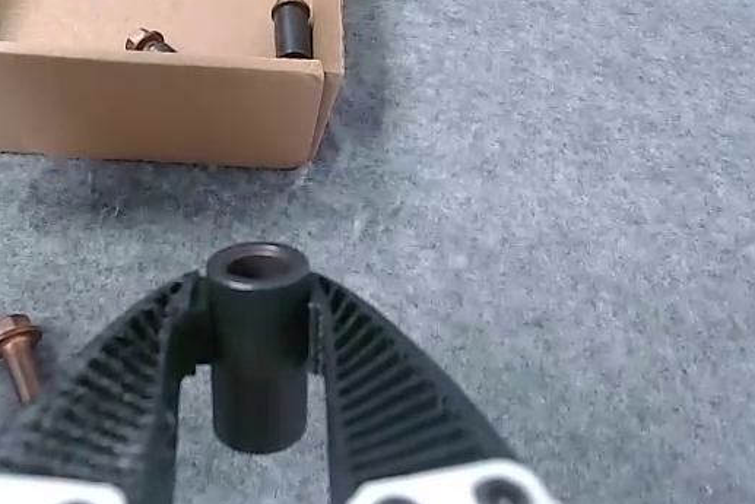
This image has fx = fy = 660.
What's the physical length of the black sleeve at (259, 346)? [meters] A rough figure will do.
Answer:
Probably 0.04 meters.
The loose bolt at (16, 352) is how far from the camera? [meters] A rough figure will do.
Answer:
The loose bolt at (16, 352) sits about 0.23 meters away.
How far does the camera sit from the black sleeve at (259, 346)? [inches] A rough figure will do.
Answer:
5 inches, roughly.
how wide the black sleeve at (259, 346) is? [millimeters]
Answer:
It's about 18 millimeters across.
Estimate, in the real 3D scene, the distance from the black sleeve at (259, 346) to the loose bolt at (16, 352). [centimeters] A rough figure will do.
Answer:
Approximately 14 centimeters.
